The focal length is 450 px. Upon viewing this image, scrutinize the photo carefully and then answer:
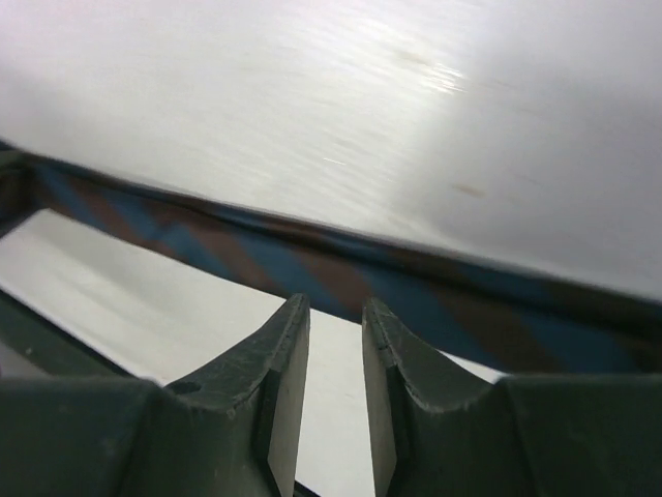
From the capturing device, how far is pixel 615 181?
0.13 m

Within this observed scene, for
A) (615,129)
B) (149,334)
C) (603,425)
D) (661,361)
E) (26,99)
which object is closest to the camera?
(603,425)

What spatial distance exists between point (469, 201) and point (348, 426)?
0.635ft

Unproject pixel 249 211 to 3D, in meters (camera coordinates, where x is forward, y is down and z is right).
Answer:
(0.211, -0.017, -0.038)

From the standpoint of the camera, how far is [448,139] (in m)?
0.14

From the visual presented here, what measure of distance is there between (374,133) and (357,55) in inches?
1.03

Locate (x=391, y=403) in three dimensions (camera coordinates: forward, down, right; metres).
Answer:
(0.071, 0.024, 0.010)

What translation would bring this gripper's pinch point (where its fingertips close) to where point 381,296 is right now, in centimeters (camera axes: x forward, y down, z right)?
(4.9, 0.3, 2.1)

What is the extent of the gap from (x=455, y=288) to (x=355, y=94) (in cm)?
8.4

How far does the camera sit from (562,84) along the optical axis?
118 millimetres

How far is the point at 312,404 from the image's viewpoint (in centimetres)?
29.5

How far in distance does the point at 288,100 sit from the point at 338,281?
0.08m

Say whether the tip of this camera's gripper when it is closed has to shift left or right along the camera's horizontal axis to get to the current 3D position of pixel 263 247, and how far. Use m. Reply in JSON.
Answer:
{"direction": "left", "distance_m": 0.034}

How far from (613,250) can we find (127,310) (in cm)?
32.6

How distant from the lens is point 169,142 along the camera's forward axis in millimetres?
209

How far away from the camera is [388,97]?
14.5 cm

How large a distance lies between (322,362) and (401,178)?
0.14 meters

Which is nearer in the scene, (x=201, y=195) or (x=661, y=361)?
(x=661, y=361)

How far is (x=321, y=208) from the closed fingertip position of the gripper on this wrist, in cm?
5.2

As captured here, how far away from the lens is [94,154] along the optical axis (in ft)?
0.80

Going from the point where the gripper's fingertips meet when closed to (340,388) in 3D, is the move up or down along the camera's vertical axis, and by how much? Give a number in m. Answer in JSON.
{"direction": "down", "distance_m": 0.066}

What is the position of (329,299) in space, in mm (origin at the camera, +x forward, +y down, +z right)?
(219, 25, -1)

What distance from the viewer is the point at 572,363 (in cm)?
16.6

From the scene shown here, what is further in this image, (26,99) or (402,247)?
(26,99)

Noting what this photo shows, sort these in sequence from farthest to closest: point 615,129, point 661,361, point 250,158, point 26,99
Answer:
point 26,99 > point 250,158 > point 661,361 > point 615,129

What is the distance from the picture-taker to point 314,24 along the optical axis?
142 millimetres

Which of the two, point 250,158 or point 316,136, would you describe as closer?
point 316,136
